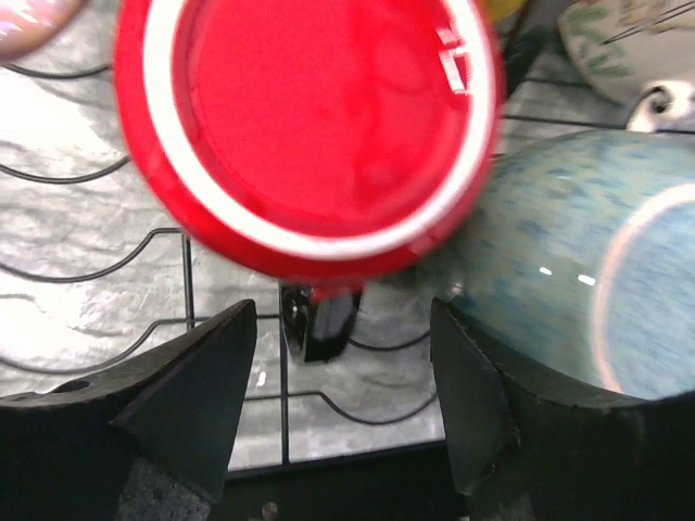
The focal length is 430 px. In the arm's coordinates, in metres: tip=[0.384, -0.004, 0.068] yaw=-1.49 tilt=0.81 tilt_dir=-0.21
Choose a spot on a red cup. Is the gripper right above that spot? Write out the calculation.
Red cup: pixel (310, 119)
Going straight down, the gripper lands at: (340, 311)
Gap right in the picture: about -0.020 m
Gap up in the picture: about 0.053 m
Picture right, in the arm's axes = (cos(yaw), sin(yaw)) = (cos(-1.49), sin(-1.49)) = (0.081, -0.997)
Picture up, in the arm's axes = (-sin(yaw), cos(yaw)) = (0.997, 0.081)
Move = gap right * picture right + gap up * picture up = -0.020 * (0.081, -0.997) + 0.053 * (0.997, 0.081) = (0.051, 0.024) m
Target = tip + move = (0.384, -0.004) + (0.051, 0.024) = (0.435, 0.020) m
Length of the move = sqrt(0.051^2 + 0.024^2) = 0.056 m
Lined up (within 0.02 m)? 0.056 >= 0.02, so no
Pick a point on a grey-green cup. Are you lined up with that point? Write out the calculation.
Grey-green cup: pixel (565, 261)
Going straight down, the gripper lands at: (340, 311)
Gap right in the picture: about 0.051 m
Gap up in the picture: about 0.022 m
Picture right, in the arm's axes = (cos(yaw), sin(yaw)) = (cos(-1.49), sin(-1.49)) = (0.081, -0.997)
Picture up, in the arm's axes = (-sin(yaw), cos(yaw)) = (0.997, 0.081)
Move = gap right * picture right + gap up * picture up = 0.051 * (0.081, -0.997) + 0.022 * (0.997, 0.081) = (0.026, -0.049) m
Target = tip + move = (0.384, -0.004) + (0.026, -0.049) = (0.410, -0.053) m
Length of the move = sqrt(0.026^2 + (-0.049)^2) = 0.055 m
Lined up (within 0.02 m)? 0.055 >= 0.02, so no
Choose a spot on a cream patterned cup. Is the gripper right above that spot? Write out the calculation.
Cream patterned cup: pixel (619, 43)
Going straight down, the gripper lands at: (340, 311)
Gap right in the picture: about 0.120 m
Gap up in the picture: about 0.104 m
Picture right, in the arm's axes = (cos(yaw), sin(yaw)) = (cos(-1.49), sin(-1.49)) = (0.081, -0.997)
Picture up, in the arm's axes = (-sin(yaw), cos(yaw)) = (0.997, 0.081)
Move = gap right * picture right + gap up * picture up = 0.120 * (0.081, -0.997) + 0.104 * (0.997, 0.081) = (0.113, -0.111) m
Target = tip + move = (0.384, -0.004) + (0.113, -0.111) = (0.497, -0.115) m
Length of the move = sqrt(0.113^2 + (-0.111)^2) = 0.158 m
Lined up (within 0.02 m)? 0.158 >= 0.02, so no
